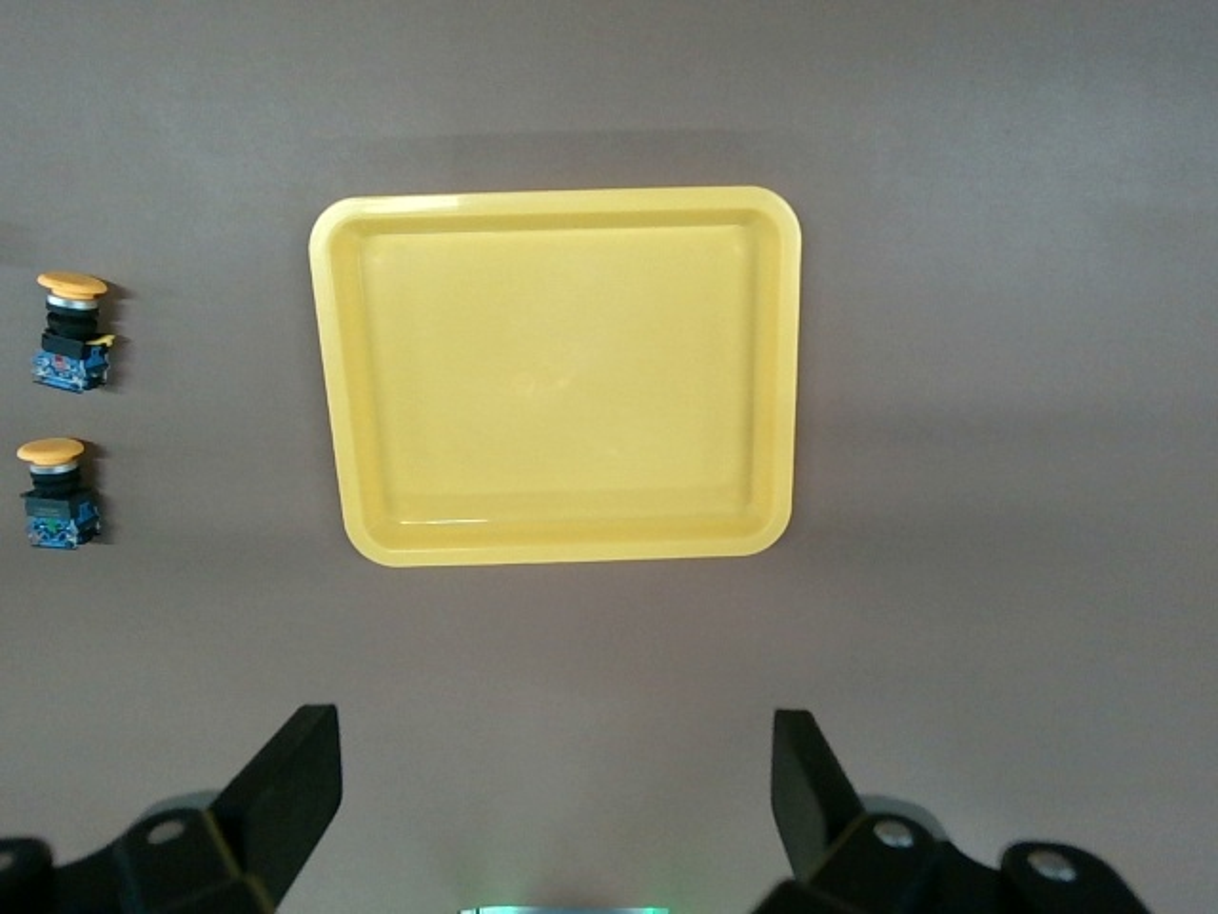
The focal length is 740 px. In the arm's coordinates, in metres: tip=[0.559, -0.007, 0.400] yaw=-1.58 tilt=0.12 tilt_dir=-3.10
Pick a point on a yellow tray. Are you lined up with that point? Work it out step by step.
Yellow tray: pixel (562, 372)
Where the gripper would land: (590, 415)
Gap right in the picture ≈ -0.020 m
Gap up in the picture ≈ 0.033 m
Picture right, in the arm's axes = (cos(yaw), sin(yaw)) = (cos(-1.58), sin(-1.58)) = (-0.009, -1.000)
Picture up, in the arm's axes = (-sin(yaw), cos(yaw)) = (1.000, -0.009)
Move = gap right × picture right + gap up × picture up = -0.020 × (-0.009, -1.000) + 0.033 × (1.000, -0.009) = (0.033, 0.020) m
Goal = tip + move = (0.559, -0.007) + (0.033, 0.020) = (0.592, 0.013) m
Distance to move = √(0.033² + 0.020²) = 0.039 m
Lined up (within 0.02 m)? 0.039 ≥ 0.02, so no
